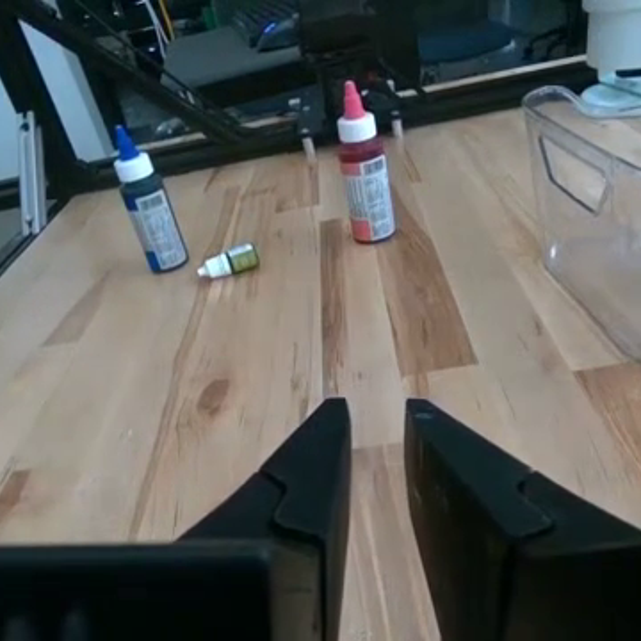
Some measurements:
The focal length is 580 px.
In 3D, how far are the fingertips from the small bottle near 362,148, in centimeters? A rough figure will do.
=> roughly 35 cm
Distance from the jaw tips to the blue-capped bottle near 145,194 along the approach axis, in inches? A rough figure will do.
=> Close to 15 in.
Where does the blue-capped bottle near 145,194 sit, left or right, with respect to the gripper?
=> Hmm, left.
